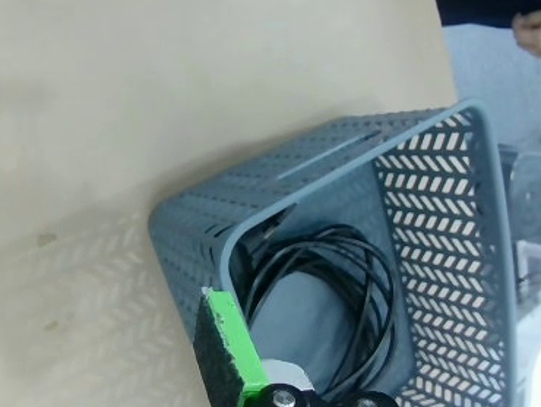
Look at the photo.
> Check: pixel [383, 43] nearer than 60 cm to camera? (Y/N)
Y
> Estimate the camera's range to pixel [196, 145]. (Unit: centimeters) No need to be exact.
34
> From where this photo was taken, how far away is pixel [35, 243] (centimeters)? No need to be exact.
33
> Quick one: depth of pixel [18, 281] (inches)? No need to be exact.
13
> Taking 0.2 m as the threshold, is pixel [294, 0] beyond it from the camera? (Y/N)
Y
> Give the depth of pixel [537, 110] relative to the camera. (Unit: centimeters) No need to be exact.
175
